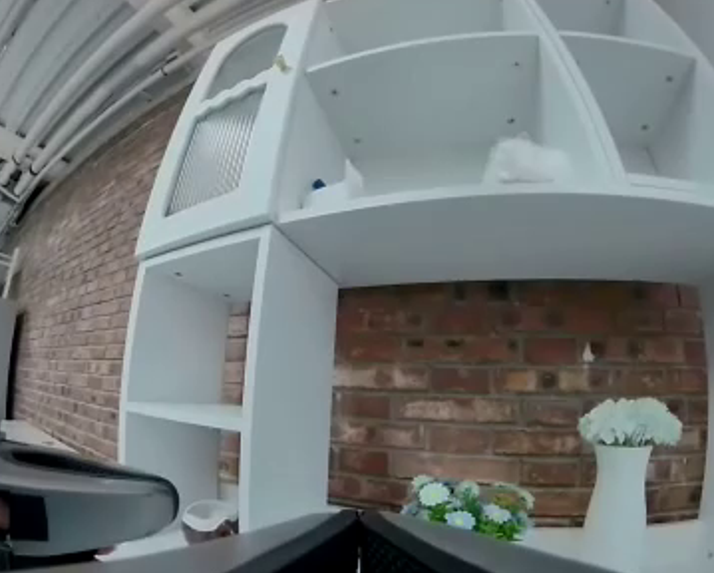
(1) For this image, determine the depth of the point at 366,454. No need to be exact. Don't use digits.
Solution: Twenty-one inches.
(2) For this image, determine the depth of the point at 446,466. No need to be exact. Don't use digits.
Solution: Nineteen inches.
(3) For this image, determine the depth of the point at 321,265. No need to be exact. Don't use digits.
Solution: Twenty inches.
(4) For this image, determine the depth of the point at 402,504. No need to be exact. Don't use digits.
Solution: Eighteen inches.
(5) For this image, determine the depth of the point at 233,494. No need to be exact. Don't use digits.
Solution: Nineteen inches.
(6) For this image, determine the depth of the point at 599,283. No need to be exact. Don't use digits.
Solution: Twenty inches.
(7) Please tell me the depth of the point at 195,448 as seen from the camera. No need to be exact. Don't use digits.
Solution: Nineteen inches.
